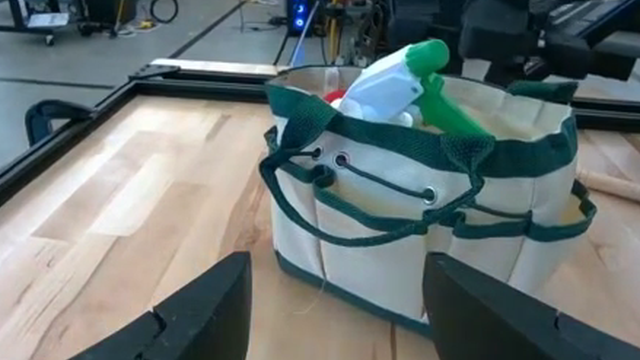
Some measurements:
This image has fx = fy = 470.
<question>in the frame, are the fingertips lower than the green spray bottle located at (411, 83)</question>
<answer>Yes.</answer>
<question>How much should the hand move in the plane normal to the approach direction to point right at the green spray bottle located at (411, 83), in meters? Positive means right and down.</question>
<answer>0.049, -0.023</answer>
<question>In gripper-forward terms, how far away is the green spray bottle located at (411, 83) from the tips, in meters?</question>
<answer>0.154</answer>
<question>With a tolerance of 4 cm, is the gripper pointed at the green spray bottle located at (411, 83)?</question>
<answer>No.</answer>
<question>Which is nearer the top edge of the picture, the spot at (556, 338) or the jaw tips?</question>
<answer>The jaw tips.</answer>
